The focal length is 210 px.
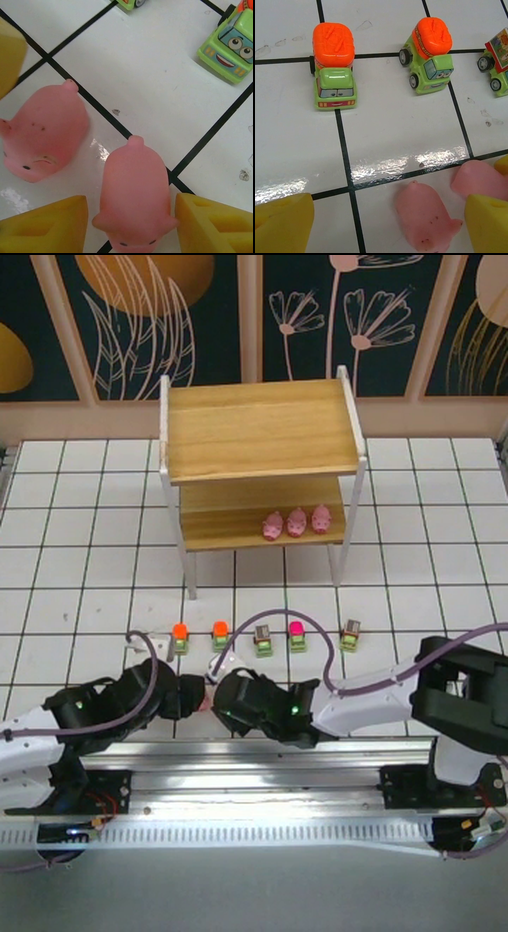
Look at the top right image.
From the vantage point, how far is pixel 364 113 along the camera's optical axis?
6.22 inches

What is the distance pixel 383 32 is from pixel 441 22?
0.170ft

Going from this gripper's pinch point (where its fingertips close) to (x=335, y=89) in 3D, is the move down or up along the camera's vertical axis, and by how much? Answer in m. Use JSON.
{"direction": "up", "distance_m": 0.058}

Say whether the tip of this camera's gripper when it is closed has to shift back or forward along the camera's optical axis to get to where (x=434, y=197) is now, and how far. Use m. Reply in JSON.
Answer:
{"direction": "forward", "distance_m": 0.036}

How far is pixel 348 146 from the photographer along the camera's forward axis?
14.9 centimetres

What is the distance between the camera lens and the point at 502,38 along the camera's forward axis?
6.67 inches

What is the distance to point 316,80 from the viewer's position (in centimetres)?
13.7

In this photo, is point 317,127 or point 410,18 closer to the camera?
point 317,127

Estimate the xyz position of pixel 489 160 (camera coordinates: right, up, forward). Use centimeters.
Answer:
(9.0, -2.8, 17.1)

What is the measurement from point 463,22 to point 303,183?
20.8 cm

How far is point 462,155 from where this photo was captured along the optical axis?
16.7cm

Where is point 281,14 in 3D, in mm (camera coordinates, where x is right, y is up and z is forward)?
(-79, 87, 164)

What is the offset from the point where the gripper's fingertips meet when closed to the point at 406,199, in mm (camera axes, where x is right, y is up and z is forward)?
(12, -10, 33)

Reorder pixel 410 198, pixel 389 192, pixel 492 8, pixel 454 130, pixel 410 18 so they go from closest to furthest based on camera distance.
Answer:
1. pixel 410 198
2. pixel 389 192
3. pixel 454 130
4. pixel 410 18
5. pixel 492 8

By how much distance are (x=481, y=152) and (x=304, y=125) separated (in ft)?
0.466

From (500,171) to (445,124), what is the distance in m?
0.054

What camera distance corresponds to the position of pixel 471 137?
0.173 m

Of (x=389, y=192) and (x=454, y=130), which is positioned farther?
(x=454, y=130)

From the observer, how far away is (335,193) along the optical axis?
13.8cm

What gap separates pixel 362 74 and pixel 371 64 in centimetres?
1.2

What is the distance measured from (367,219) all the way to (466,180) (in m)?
0.072

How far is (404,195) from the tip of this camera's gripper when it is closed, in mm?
38

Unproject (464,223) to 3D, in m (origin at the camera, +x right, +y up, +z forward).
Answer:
(0.062, -0.072, 0.152)

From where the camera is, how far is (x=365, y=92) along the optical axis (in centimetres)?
16.3

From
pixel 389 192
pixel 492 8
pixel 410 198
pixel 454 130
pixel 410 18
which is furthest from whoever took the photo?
pixel 492 8

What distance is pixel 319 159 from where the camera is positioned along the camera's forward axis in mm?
142

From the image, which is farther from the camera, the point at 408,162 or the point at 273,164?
the point at 408,162
